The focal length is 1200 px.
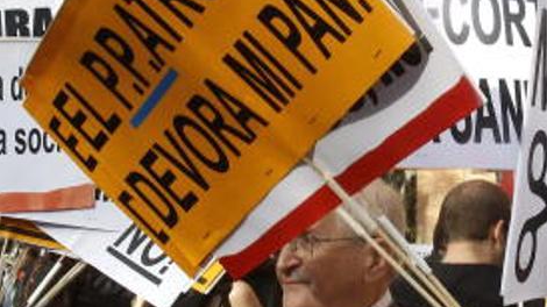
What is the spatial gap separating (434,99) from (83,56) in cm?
89

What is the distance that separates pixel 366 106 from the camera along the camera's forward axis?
8.81 ft

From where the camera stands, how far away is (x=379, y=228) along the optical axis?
8.71ft

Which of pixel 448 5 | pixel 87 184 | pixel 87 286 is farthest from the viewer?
pixel 87 286

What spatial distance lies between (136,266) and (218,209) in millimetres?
1443

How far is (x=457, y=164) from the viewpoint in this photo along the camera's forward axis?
15.5 feet

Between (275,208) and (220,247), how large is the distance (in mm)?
196

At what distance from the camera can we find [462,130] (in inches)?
187

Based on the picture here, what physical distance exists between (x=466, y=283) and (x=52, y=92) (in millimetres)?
1982

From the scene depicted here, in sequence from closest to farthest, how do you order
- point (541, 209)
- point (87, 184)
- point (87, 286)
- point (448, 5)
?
point (541, 209) < point (87, 184) < point (448, 5) < point (87, 286)

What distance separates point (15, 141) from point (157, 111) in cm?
139

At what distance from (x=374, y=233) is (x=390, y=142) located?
603 millimetres

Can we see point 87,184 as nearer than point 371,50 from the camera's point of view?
No

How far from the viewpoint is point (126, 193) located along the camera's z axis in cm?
299

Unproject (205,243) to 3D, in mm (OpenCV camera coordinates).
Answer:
(-165, 219, 2910)

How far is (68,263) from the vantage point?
22.4 feet

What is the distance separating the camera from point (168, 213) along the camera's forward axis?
295cm

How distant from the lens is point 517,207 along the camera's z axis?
7.93 ft

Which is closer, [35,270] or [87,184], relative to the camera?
[87,184]

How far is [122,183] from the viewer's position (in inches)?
118

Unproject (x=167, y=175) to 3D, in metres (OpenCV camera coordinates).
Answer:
(-0.26, 0.05, 2.94)

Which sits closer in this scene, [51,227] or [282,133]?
[282,133]

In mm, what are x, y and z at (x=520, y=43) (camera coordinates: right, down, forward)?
(1035, -461, 4972)
